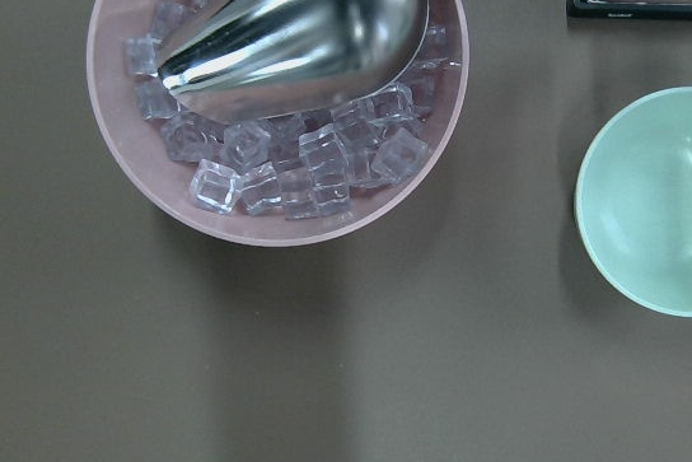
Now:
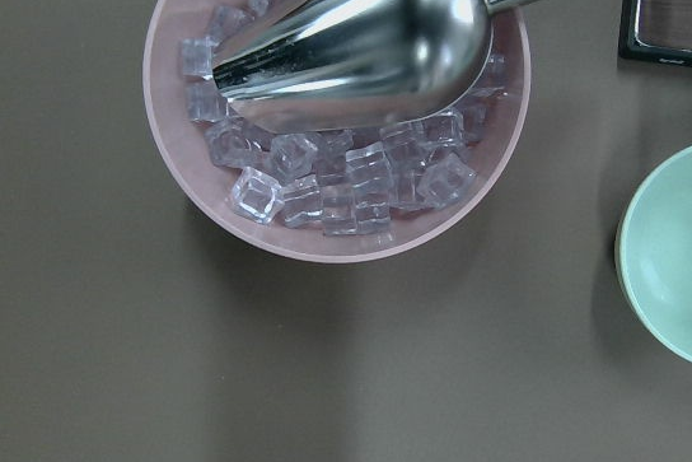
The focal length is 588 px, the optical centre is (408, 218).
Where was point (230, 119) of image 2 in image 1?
[182, 114]
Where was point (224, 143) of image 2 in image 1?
[179, 138]
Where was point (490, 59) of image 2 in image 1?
[431, 30]
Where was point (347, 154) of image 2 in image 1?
[301, 138]
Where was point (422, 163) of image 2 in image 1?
[375, 140]
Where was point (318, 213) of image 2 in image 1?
[279, 198]
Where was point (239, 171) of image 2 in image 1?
[197, 164]
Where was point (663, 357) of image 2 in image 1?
[633, 308]
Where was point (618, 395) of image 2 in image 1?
[593, 348]
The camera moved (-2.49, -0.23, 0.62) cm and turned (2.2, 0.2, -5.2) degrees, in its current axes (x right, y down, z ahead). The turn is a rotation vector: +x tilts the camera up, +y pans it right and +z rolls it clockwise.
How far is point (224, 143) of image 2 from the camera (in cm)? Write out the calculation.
In image 1: (179, 138)
Lens distortion: small
With the camera's turn undone = (179, 138) rotated by (-2.2, -0.2, 5.2) degrees = (185, 140)
Disparity in x = 185 − 224 = -39 px
Pixels from centre = 185 − 408 = -223 px
Depth = (focal length × move right − pixels from centre × move ahead) / disparity = (588 × (-2.49) − (-223) × 0.62) / (-39) = (-1464.12 − (-138.26)) / (-39) = -1325.86 / (-39) = 34.0 cm
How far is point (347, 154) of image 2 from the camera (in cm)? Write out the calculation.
In image 1: (301, 138)
Lens distortion: small
With the camera's turn undone = (301, 138) rotated by (-2.2, -0.2, 5.2) degrees = (306, 151)
Disparity in x = 306 − 347 = -41 px
Pixels from centre = 306 − 408 = -102 px
Depth = (focal length × move right − pixels from centre × move ahead) / disparity = (588 × (-2.49) − (-102) × 0.62) / (-41) = (-1464.12 − (-63.24)) / (-41) = -1400.88 / (-41) = 34.2 cm
